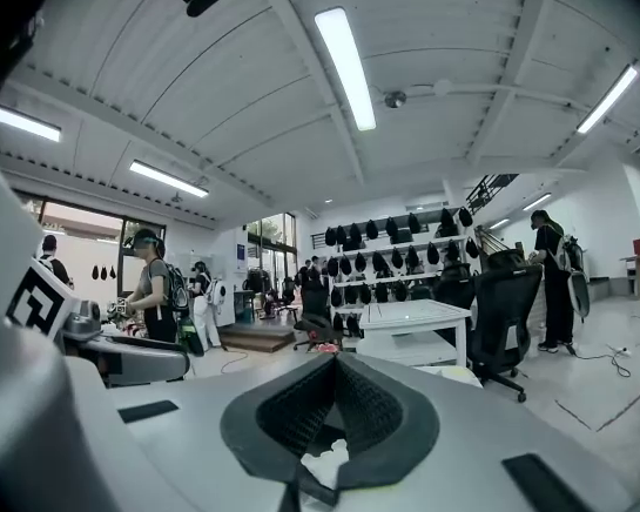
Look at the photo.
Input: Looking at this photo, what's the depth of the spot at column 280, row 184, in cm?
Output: 318
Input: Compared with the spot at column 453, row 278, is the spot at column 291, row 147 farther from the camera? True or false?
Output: true
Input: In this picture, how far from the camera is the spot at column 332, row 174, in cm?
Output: 296
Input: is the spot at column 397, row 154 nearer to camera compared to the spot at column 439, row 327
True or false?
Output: false
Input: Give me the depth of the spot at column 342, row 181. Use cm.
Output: 316
